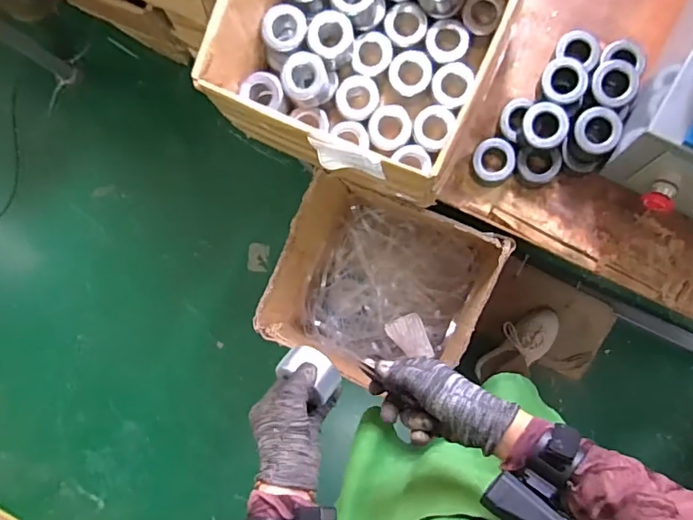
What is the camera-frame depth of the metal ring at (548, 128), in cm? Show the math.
Edges: (545, 101), (545, 150)
True size across the view ≈ 6.7 cm
Apparent size = 150 - 101 = 49 px
Focal length ≈ 510 px
Depth = focal length · true size / apparent size = 510 · 6.7 / 49 = 69.7 cm
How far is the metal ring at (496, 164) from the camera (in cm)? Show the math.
Edges: (493, 137), (493, 186)
True size across the view ≈ 7.1 cm
Apparent size = 186 - 137 = 49 px
Depth = focal length · true size / apparent size = 510 · 7.1 / 49 = 73.9 cm
